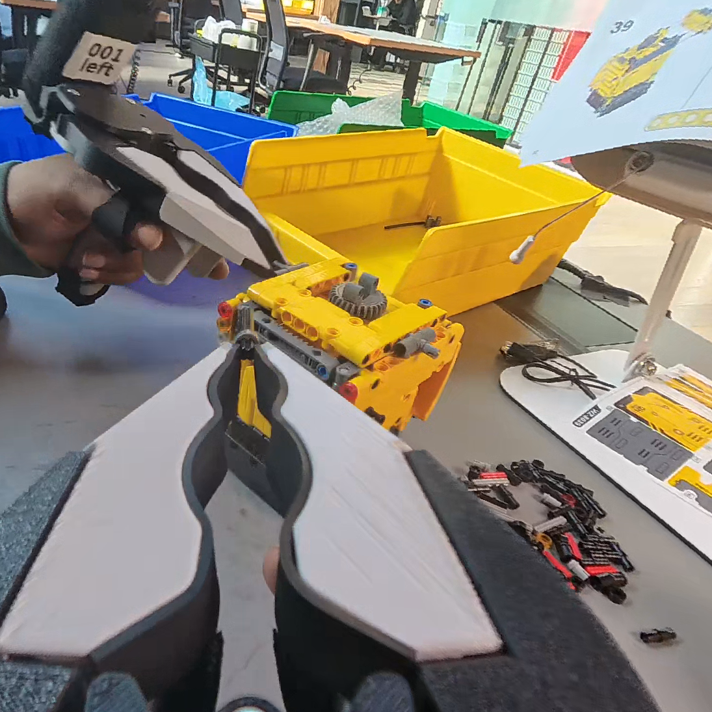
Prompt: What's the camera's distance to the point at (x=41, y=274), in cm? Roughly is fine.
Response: 33

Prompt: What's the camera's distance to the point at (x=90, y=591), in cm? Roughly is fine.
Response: 6

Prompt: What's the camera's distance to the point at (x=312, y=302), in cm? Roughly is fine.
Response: 25

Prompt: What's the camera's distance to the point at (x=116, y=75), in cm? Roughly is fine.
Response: 31

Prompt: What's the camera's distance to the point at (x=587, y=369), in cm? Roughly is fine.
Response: 47

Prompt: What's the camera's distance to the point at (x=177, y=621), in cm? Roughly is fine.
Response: 6

